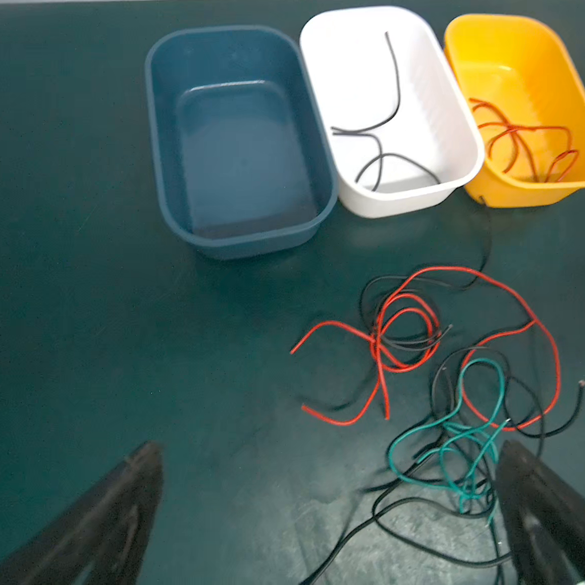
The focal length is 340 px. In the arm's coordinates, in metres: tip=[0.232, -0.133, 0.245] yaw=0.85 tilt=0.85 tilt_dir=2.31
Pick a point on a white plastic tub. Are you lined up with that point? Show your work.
White plastic tub: at (432, 134)
Where the gripper would land, going straight down: (290, 431)
Error right in the picture ≈ 0.168 m
Error up in the picture ≈ 0.322 m
Picture right, in the arm's axes = (cos(yaw), sin(yaw)) = (cos(0.85), sin(0.85)) = (0.660, 0.751)
Picture up, in the arm's axes = (-sin(yaw), cos(yaw)) = (-0.751, 0.660)
Move = error right * picture right + error up * picture up = 0.168 * (0.660, 0.751) + 0.322 * (-0.751, 0.660) = (-0.131, 0.339) m
New position = tip + move = (0.232, -0.133) + (-0.131, 0.339) = (0.101, 0.206) m
Distance to move = sqrt((-0.131)^2 + 0.339^2) = 0.363 m
Lined up (within 0.02 m)? 0.363 >= 0.02, so no
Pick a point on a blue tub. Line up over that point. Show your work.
Blue tub: at (240, 150)
Where the gripper would land, going straight down: (290, 431)
Error right in the picture ≈ -0.068 m
Error up in the picture ≈ 0.281 m
Picture right, in the arm's axes = (cos(yaw), sin(yaw)) = (cos(0.85), sin(0.85)) = (0.660, 0.751)
Picture up, in the arm's axes = (-sin(yaw), cos(yaw)) = (-0.751, 0.660)
Move = error right * picture right + error up * picture up = -0.068 * (0.660, 0.751) + 0.281 * (-0.751, 0.660) = (-0.256, 0.134) m
New position = tip + move = (0.232, -0.133) + (-0.256, 0.134) = (-0.024, 0.001) m
Distance to move = sqrt((-0.256)^2 + 0.134^2) = 0.289 m
Lined up to begin with (within 0.02 m)? 0.289 >= 0.02, so no
